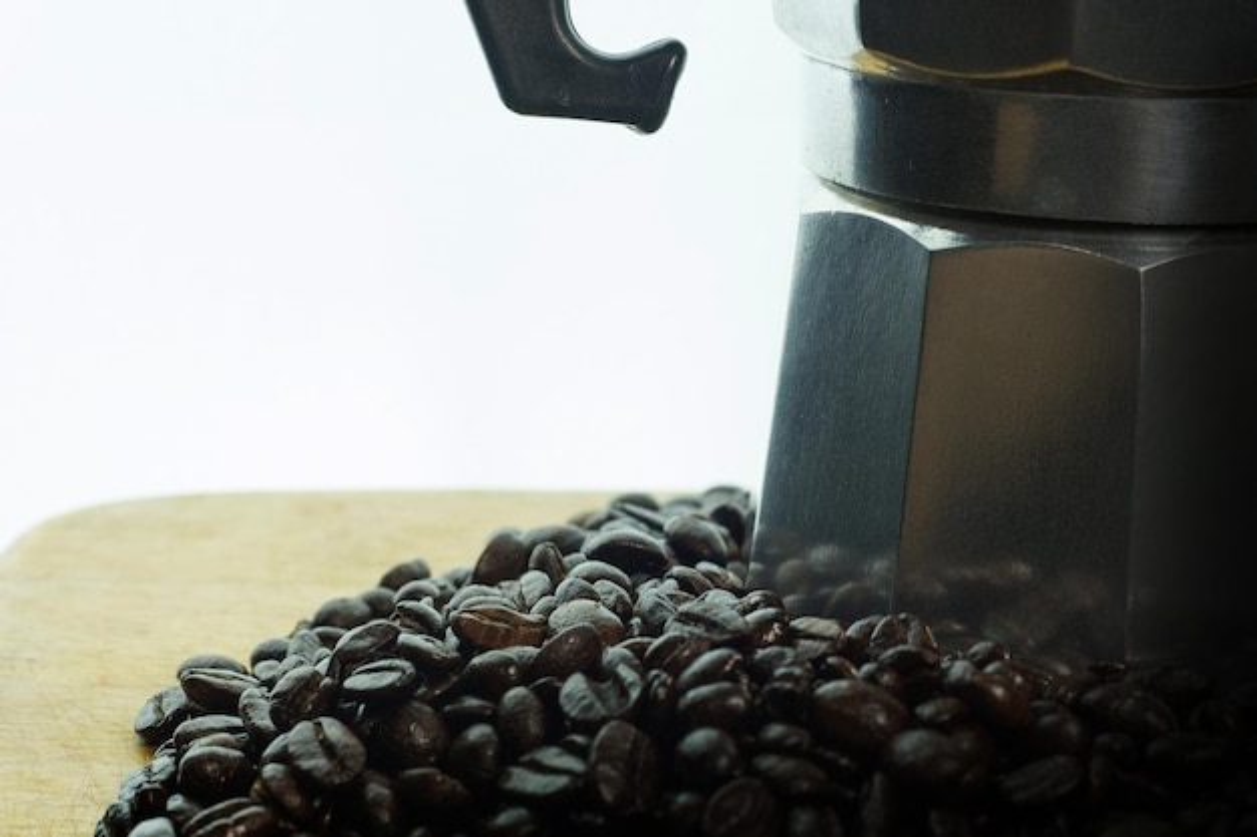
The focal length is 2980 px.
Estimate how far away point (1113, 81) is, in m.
0.344
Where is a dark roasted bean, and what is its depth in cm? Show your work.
Pixel: (496, 627)
Opposite edges: (450, 623), (545, 631)
Size in the image = sqrt((545 - 450)**2 + (631 - 623)**2) = 95 px
Physical size ~ 1.1 cm
Distance = focal length * physical size / size in the image = 2980 * 1.1 / 95 = 34.5 cm
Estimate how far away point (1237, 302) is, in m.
0.355
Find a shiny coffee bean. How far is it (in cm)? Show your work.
Pixel: (623, 769)
Opposite edges: (615, 719), (633, 813)
Size in the image = sqrt((633 - 615)**2 + (813 - 719)**2) = 96 px
Physical size ~ 1.1 cm
Distance = focal length * physical size / size in the image = 2980 * 1.1 / 96 = 34.1 cm
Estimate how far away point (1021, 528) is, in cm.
36.1
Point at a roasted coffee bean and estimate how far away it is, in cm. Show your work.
Pixel: (1129, 709)
Opposite edges: (1083, 695), (1177, 725)
Size in the image = sqrt((1177 - 1083)**2 + (725 - 695)**2) = 99 px
Physical size ~ 1.1 cm
Distance = focal length * physical size / size in the image = 2980 * 1.1 / 99 = 33.1 cm
